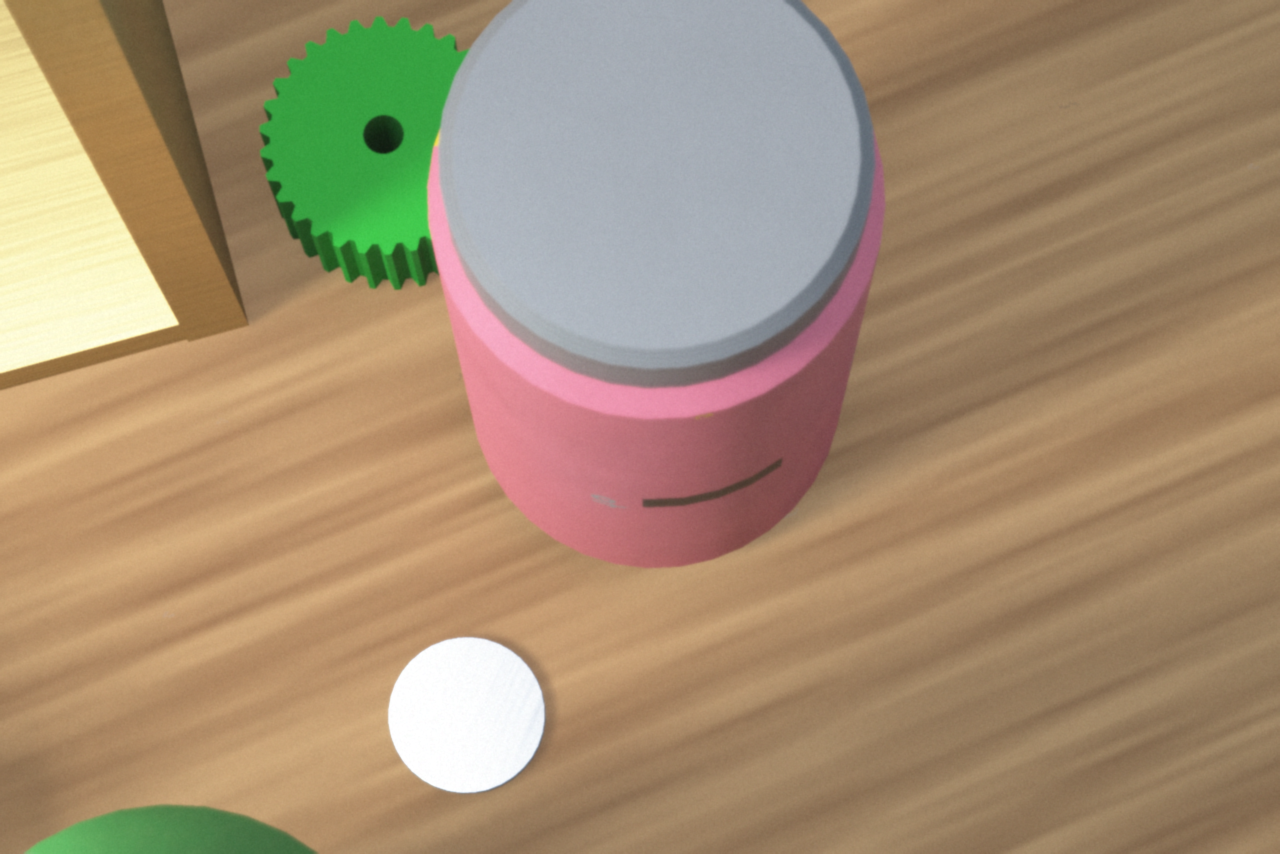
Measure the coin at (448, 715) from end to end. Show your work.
Actual size ≈ 2.5 cm
Edge pixels: (388, 715), (545, 715)
Size in the image = 545 − 388 = 157 px
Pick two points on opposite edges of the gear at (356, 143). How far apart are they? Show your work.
Actual size ≈ 4.0 cm
Edge pixels: (340, 267), (373, 22)
Size in the image = √((373 − 340)² + (267 − 22)²) = 247 px
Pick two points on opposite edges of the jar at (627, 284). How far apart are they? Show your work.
Actual size ≈ 5.6 cm
Edge pixels: (442, 284), (870, 284)
Size in the image = 870 − 442 = 428 px
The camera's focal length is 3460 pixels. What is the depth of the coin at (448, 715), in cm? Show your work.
Distance = focal length × actual size / size in the image = 3460 × 2.5 / 157 = 55.1 cm
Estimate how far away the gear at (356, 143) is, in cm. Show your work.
Distance = focal length × actual size / size in the image = 3460 × 4.0 / 247 = 56.0 cm
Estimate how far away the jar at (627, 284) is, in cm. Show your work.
Distance = focal length × actual size / size in the image = 3460 × 5.6 / 428 = 45.3 cm
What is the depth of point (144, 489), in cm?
56.8
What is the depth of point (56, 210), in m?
0.568
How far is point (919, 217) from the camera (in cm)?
57.8
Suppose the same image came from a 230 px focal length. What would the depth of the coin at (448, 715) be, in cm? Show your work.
Distance = focal length × actual size / size in the image = 230 × 2.5 / 157 = 3.7 cm
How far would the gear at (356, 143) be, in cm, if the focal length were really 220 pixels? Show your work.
Distance = focal length × actual size / size in the image = 220 × 4.0 / 247 = 3.6 cm
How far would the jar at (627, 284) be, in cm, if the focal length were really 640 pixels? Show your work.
Distance = focal length × actual size / size in the image = 640 × 5.6 / 428 = 8.4 cm
